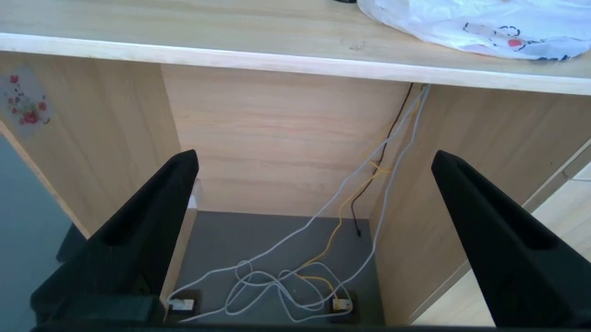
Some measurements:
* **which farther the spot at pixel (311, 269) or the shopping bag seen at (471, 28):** the spot at pixel (311, 269)
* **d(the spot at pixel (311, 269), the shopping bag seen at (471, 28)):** 1016 mm
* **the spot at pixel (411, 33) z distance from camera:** 347 mm
